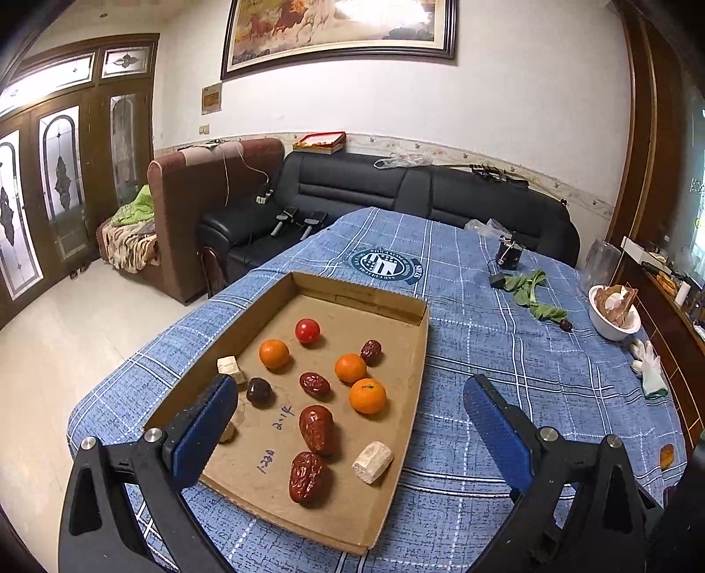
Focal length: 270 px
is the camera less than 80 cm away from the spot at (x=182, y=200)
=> no
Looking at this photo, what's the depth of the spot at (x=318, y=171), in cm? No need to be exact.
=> about 152 cm
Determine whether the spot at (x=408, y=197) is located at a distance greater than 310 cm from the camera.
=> no
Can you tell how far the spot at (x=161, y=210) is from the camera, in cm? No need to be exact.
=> about 115 cm
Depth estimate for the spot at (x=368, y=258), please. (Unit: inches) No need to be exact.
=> about 21 in
